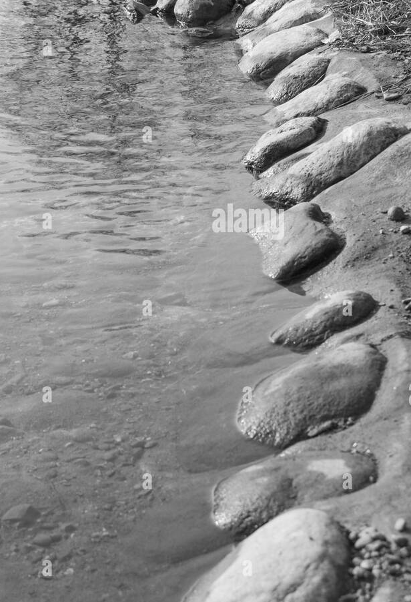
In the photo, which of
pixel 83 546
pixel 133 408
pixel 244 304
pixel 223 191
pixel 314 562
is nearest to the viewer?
pixel 314 562

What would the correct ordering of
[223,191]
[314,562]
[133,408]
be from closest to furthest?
[314,562] → [133,408] → [223,191]

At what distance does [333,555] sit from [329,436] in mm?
958

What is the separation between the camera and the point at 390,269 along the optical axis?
5416mm

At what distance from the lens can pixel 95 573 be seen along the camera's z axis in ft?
12.7

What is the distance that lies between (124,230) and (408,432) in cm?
322

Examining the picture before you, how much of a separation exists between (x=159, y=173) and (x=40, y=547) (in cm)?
416

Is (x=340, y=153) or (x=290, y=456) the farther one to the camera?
(x=340, y=153)

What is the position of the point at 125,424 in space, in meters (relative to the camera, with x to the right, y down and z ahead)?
(-0.41, 0.64, 4.72)

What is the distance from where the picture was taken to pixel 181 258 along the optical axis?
630cm

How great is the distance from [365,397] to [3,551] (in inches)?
70.8

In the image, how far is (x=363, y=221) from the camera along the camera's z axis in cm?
602

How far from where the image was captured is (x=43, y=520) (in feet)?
13.7

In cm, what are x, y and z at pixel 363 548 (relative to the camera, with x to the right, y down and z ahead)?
(60, 94, 349)

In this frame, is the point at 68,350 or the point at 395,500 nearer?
the point at 395,500

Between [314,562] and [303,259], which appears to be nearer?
[314,562]

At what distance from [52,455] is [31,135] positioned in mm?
4548

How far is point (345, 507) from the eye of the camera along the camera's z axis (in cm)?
375

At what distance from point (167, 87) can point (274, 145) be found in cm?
250

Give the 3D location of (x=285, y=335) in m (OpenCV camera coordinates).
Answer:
(0.47, 0.20, 5.28)

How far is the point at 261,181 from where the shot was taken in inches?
287

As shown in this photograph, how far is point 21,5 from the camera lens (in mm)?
12365

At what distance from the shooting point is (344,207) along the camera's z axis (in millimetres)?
6290
